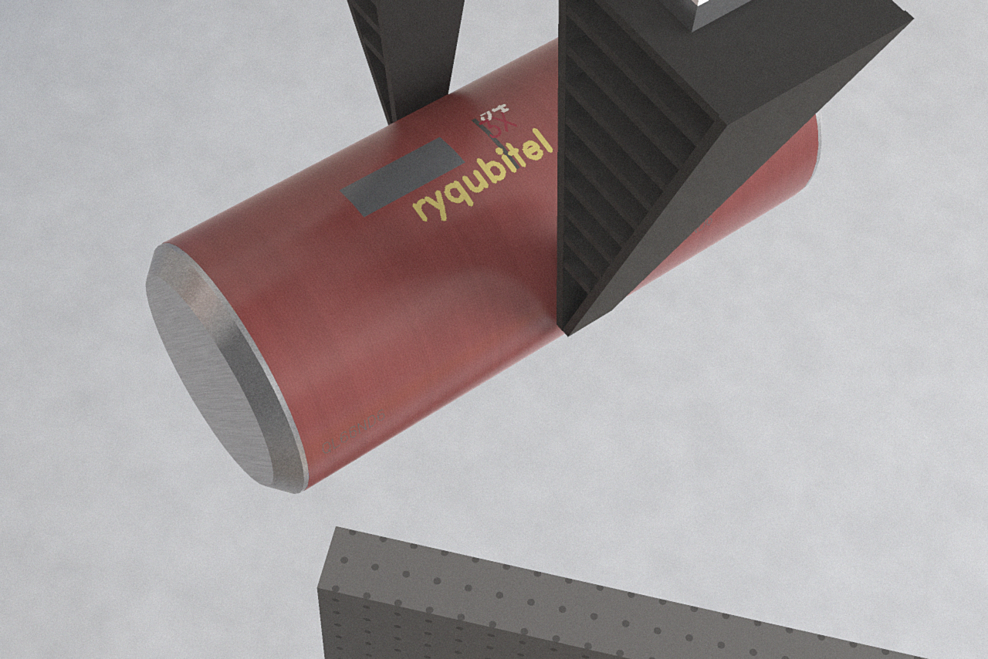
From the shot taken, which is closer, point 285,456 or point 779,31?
point 779,31

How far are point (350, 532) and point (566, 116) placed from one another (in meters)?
0.248

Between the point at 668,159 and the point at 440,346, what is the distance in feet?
0.242

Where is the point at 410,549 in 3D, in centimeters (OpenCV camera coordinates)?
(-2.4, 6.4, 47.8)

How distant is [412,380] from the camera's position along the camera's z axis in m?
0.299

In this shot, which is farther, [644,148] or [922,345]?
[922,345]

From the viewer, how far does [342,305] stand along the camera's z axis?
28.9 centimetres

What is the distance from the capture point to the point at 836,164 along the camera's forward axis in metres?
2.043

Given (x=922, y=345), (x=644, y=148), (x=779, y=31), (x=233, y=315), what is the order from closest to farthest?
(x=779, y=31), (x=644, y=148), (x=233, y=315), (x=922, y=345)

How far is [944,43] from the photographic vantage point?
2.163m

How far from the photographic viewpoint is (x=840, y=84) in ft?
0.777

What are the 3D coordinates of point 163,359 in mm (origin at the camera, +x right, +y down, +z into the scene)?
(-371, 34, 1846)

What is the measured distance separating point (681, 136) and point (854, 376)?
1690 millimetres

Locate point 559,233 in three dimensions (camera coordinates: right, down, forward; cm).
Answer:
(1.1, -1.7, 28.8)

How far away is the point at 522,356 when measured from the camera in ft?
1.053

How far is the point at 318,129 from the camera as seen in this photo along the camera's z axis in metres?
2.036

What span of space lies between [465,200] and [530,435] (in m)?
1.522

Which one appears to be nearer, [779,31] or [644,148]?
[779,31]

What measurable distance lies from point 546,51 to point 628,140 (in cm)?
8.9

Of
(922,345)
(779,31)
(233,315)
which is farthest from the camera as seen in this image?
(922,345)

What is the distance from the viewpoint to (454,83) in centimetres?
208.6

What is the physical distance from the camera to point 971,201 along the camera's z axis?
2022 mm

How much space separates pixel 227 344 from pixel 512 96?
0.244 feet
